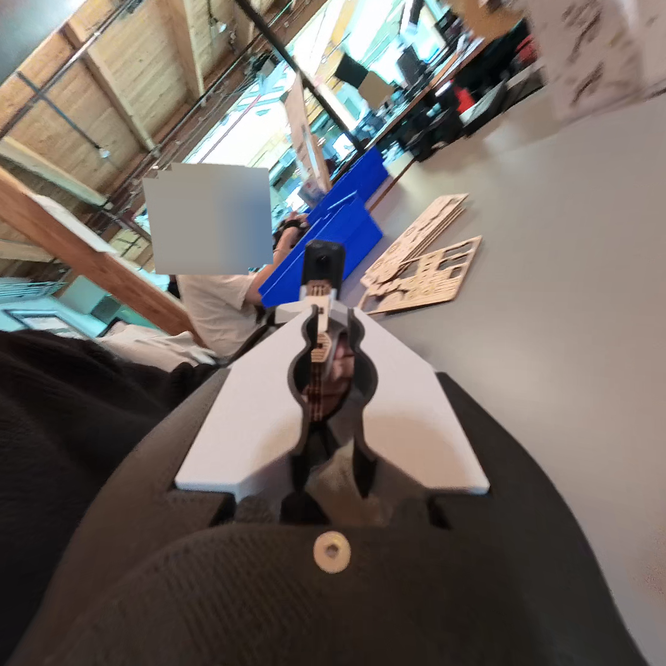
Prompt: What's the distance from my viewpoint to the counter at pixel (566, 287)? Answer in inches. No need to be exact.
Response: approximately 9 inches

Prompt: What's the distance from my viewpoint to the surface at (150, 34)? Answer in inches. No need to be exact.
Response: approximately 150 inches

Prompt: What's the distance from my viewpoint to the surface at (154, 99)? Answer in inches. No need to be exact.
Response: approximately 185 inches

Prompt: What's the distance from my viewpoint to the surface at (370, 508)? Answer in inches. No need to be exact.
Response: approximately 9 inches

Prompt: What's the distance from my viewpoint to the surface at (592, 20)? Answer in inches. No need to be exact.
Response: approximately 12 inches

